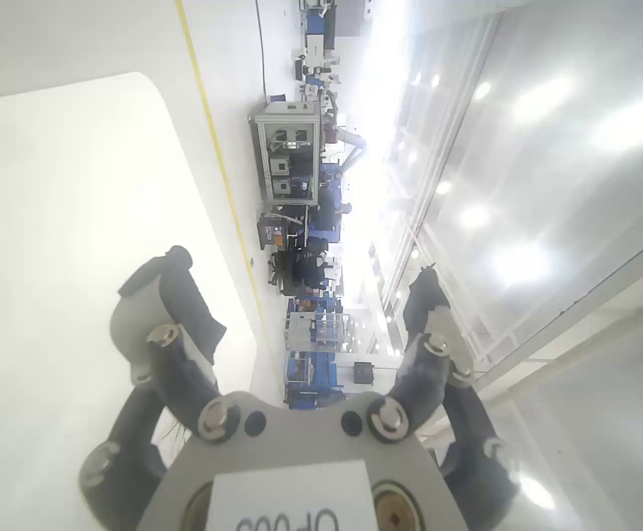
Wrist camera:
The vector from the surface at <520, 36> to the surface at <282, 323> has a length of 7.12 m.
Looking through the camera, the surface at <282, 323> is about 5.77 m away.
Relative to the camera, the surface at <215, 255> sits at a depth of 0.60 m.
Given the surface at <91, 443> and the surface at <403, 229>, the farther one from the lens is the surface at <403, 229>.
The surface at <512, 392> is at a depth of 3.88 m.
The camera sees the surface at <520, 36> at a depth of 3.78 m.
